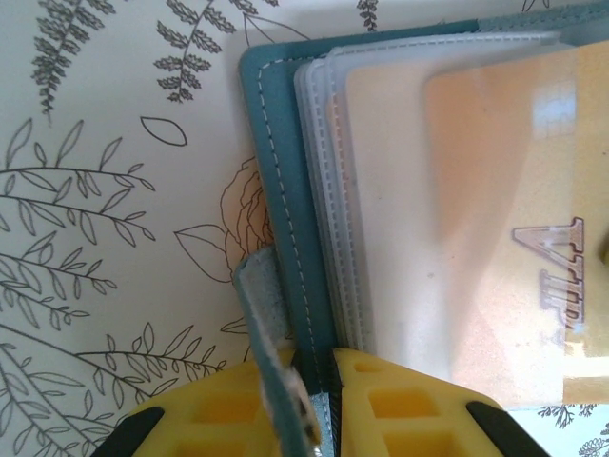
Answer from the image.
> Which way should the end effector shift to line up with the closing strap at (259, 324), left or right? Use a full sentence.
Aligning the TCP with the closing strap at (259, 324) requires a shift to the left.
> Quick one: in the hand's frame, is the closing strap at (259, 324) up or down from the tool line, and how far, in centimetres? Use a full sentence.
The up/down offset of the closing strap at (259, 324) from the tool axis, in the end effector's frame, is 1.8 centimetres up.
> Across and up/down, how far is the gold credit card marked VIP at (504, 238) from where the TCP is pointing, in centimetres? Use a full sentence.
The end effector points straight at the gold credit card marked VIP at (504, 238) after shifting 4.3 centimetres to the right and 3.3 centimetres up.
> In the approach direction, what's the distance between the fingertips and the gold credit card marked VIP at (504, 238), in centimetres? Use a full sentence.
The approach depth from the fingertips to the gold credit card marked VIP at (504, 238) is about 0.6 centimetres.
